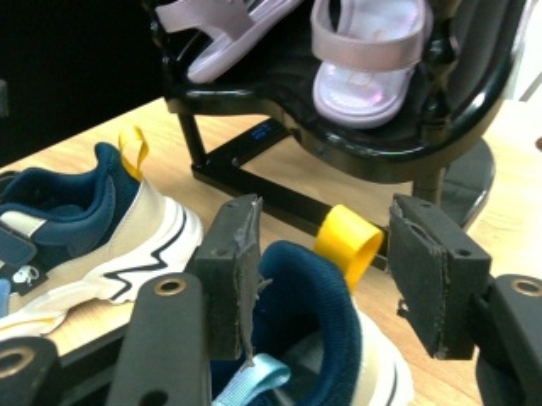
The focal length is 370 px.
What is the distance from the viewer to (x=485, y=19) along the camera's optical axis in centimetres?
21.4

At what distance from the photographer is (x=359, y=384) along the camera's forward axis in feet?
0.47

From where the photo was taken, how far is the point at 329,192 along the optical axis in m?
0.34

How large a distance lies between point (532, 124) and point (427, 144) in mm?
275

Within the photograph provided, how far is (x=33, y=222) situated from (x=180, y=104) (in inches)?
5.41

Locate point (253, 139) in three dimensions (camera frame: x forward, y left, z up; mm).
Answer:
(424, 20, 73)

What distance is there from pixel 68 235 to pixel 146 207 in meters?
0.05

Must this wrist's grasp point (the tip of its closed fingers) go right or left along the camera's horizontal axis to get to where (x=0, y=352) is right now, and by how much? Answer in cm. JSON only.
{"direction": "left", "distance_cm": 5.5}

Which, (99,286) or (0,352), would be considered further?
(99,286)

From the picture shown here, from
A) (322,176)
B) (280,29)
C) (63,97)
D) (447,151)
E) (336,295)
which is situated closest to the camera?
(336,295)

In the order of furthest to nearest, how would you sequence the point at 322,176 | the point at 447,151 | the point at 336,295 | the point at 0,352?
the point at 322,176 > the point at 447,151 > the point at 336,295 > the point at 0,352

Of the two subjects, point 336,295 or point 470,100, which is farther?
point 470,100

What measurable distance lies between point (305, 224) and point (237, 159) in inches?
5.17

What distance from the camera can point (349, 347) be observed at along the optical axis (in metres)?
0.13

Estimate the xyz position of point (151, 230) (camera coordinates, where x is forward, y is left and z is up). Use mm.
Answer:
(269, 85, -20)

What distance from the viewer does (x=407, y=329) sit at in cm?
22.0

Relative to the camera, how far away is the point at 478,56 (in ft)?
0.66

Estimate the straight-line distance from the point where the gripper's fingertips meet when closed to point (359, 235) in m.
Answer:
0.03

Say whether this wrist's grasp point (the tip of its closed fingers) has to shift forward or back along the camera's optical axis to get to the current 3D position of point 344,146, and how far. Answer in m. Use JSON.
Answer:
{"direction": "forward", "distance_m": 0.092}

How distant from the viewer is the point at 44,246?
236mm

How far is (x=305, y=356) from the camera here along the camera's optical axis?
0.562ft

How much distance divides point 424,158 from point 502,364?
0.14 metres

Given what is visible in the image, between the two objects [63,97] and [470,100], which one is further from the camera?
[63,97]

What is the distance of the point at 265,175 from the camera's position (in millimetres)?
382

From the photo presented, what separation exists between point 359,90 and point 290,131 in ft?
0.18

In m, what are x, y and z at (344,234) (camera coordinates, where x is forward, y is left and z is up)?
(0.137, -0.028, -0.012)

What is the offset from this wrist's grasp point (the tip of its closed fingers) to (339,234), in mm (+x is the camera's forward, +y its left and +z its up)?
(27, -10, -6)
